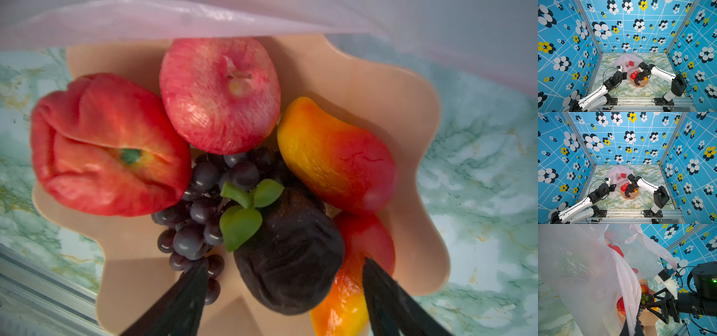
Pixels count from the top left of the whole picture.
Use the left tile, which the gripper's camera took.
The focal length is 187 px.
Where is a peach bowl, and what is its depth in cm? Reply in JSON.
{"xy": [379, 88], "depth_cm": 10.0}
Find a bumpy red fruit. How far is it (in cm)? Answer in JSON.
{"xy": [107, 146], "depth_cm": 8.1}
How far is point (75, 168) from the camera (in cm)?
7.7
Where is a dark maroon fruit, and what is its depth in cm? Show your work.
Location: (291, 262)
Edge pixels: (253, 295), (327, 217)
Span in pixels = sqrt((327 - 253)**2 + (295 - 217)**2) = 108 px
Physical span ~ 5.2 cm
Depth = focal length * physical span / span in pixels = 187 * 5.2 / 108 = 9.0 cm
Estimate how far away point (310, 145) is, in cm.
10.6
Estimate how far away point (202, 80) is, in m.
0.08
